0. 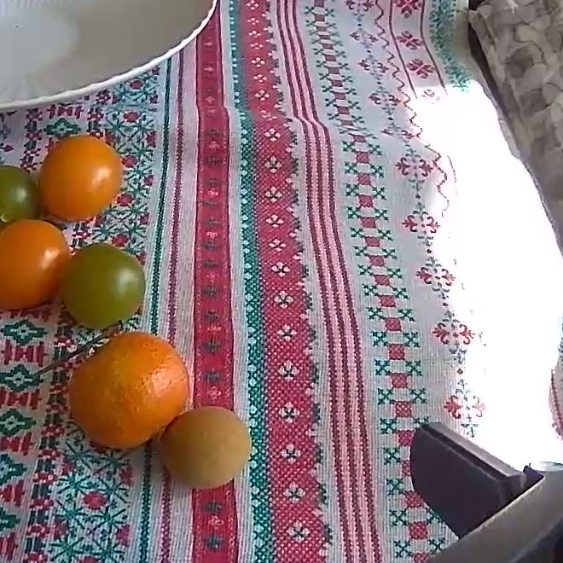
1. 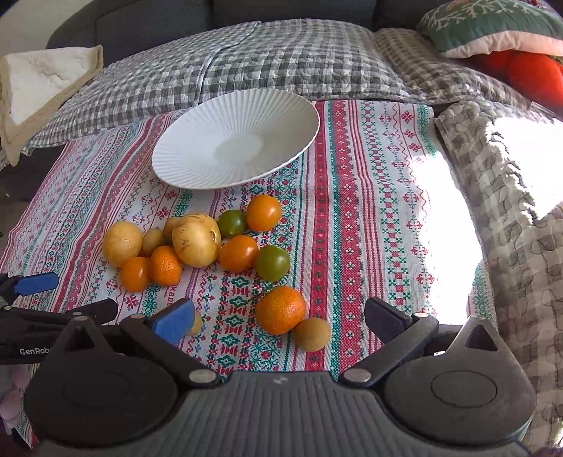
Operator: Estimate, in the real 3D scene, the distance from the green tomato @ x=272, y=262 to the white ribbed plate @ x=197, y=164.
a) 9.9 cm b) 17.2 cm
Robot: b
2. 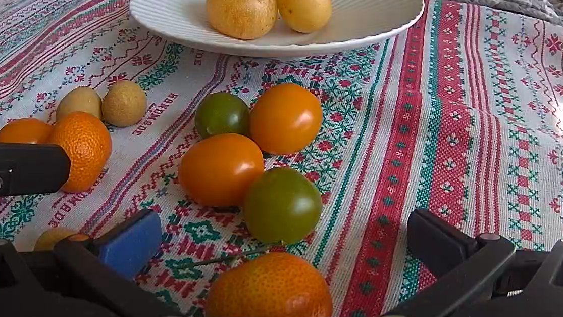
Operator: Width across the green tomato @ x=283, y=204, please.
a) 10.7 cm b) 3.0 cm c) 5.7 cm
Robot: b
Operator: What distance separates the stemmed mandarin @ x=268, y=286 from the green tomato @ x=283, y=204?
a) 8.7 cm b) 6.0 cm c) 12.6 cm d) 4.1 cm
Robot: d
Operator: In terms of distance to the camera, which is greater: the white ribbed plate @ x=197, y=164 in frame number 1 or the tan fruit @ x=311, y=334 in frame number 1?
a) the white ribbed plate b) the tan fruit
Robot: a
